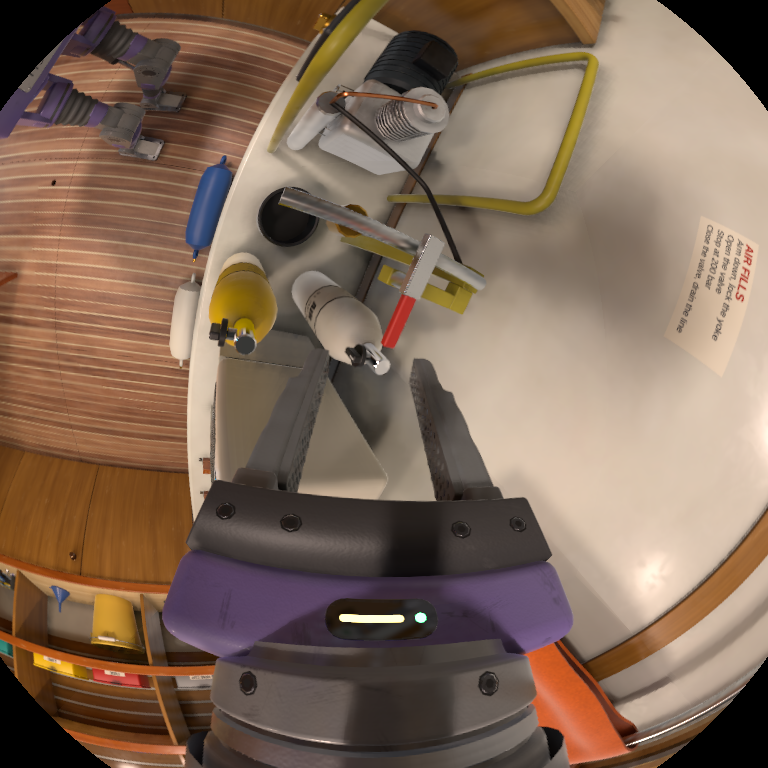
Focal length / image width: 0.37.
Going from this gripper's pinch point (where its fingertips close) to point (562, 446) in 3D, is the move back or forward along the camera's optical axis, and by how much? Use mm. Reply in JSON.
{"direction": "forward", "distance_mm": 156}

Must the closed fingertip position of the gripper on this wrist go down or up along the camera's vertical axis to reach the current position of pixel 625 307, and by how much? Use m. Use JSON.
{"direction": "up", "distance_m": 0.088}

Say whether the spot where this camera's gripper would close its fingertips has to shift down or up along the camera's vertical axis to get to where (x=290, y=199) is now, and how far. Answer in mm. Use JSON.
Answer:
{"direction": "up", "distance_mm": 150}

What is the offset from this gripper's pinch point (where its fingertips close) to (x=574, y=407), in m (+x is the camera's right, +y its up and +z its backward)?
(0.261, -0.042, -0.149)

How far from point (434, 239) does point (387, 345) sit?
0.121 m

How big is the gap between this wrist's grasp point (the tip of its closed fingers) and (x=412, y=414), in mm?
423

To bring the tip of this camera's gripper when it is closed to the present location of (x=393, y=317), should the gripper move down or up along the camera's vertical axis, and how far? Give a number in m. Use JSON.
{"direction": "up", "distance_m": 0.058}

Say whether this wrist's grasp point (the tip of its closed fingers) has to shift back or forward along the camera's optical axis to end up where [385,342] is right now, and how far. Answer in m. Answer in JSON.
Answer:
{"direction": "forward", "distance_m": 0.129}

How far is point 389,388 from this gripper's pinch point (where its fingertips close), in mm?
486

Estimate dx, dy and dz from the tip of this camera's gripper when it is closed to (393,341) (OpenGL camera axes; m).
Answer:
(0.018, 0.035, -0.132)

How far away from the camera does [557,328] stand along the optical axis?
1.135 ft

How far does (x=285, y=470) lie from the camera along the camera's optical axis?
0.078 meters

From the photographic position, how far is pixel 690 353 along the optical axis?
0.617 ft

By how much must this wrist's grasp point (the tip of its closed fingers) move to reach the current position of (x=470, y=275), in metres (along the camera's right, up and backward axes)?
(0.113, 0.121, -0.149)

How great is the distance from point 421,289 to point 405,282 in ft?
0.061

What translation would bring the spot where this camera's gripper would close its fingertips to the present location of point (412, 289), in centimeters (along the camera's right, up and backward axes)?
(3.7, 8.5, -10.7)

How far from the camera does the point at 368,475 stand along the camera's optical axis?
0.413m

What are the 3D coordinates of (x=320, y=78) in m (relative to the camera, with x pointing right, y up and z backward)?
(-0.067, 0.322, -0.168)

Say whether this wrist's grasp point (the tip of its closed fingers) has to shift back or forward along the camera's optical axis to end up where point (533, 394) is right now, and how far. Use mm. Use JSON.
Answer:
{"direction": "forward", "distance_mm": 203}

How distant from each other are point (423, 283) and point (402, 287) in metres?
0.022
